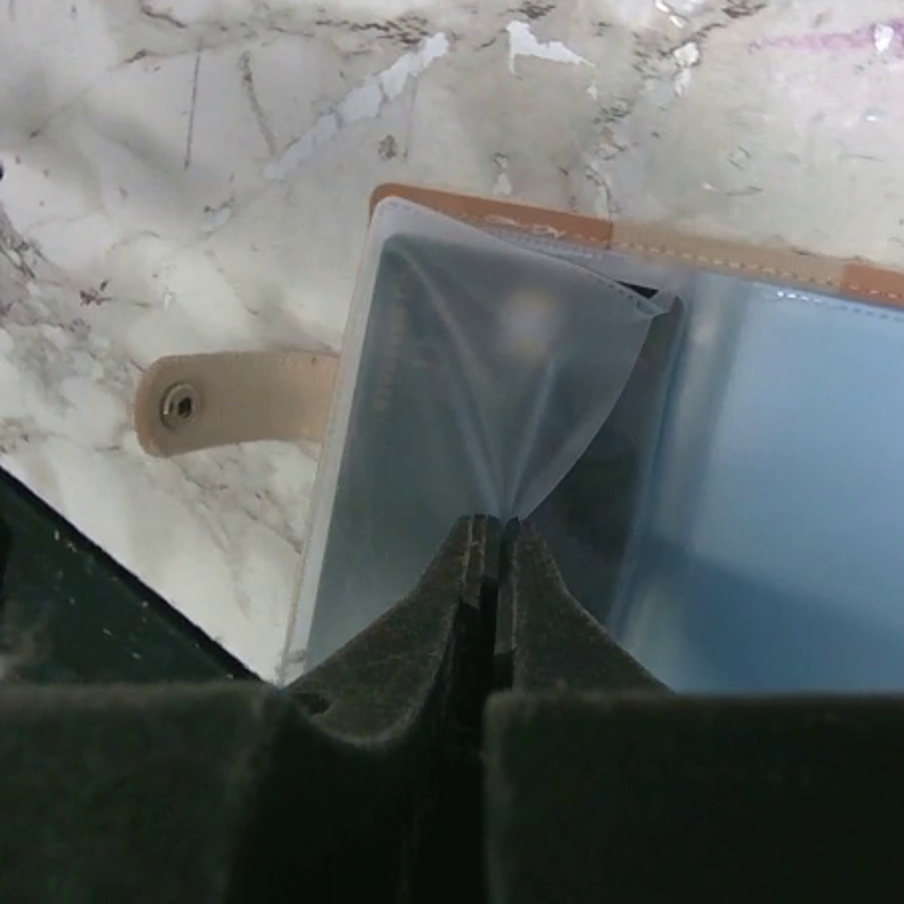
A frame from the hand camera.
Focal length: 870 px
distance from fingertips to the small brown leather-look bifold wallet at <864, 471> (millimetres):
62
